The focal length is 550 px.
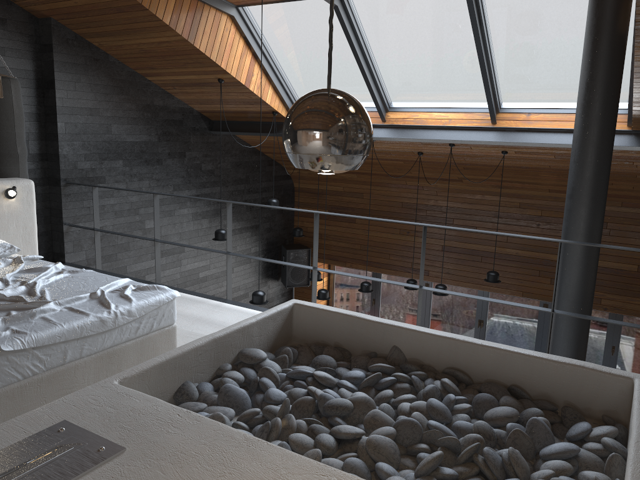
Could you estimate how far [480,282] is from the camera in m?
8.55

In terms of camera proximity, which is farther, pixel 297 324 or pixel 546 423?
pixel 297 324

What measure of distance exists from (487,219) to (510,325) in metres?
1.84

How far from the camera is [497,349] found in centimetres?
260

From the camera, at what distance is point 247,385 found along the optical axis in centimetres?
266

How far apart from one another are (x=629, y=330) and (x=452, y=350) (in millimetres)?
6570

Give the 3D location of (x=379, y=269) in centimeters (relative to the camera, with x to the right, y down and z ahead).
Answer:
(101, 52, 943)

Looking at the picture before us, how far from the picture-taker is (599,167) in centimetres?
403

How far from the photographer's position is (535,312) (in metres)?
8.65

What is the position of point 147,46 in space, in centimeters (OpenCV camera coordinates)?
(-185, -206, 594)

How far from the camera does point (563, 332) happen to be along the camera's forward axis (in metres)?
4.32

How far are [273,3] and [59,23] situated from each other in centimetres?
227

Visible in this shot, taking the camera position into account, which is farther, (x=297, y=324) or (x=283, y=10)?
(x=283, y=10)

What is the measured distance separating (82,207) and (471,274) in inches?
222

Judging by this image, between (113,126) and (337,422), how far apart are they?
5463 millimetres

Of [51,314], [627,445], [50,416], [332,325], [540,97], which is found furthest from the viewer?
[540,97]

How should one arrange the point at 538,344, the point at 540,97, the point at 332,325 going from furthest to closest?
the point at 538,344, the point at 540,97, the point at 332,325

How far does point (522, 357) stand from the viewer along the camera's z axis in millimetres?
2543

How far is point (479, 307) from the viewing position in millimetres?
9089

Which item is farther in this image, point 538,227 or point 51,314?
point 538,227

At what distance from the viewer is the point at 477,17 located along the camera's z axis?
504 cm

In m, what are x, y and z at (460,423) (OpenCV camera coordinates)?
(0.57, 0.74, 2.23)

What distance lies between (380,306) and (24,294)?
24.9ft
